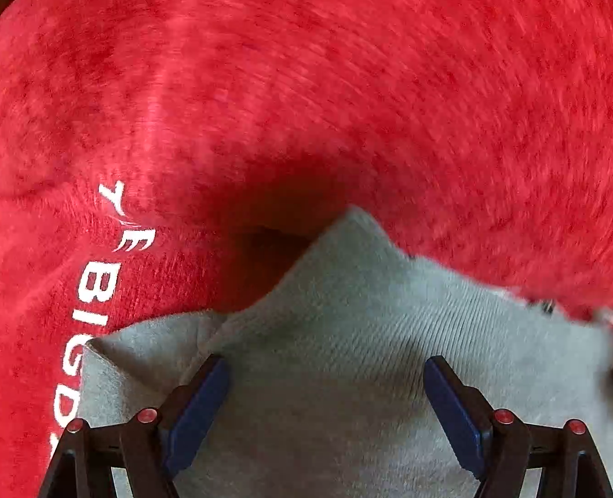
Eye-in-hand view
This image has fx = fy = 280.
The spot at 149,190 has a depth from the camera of 9.9 cm.
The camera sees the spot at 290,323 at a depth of 12.0 cm.
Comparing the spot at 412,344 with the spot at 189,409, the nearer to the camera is the spot at 189,409.
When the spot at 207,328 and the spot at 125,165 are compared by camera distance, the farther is the spot at 207,328.
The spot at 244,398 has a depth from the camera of 10.6 cm.
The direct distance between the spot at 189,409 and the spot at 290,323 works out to 5.9 cm.
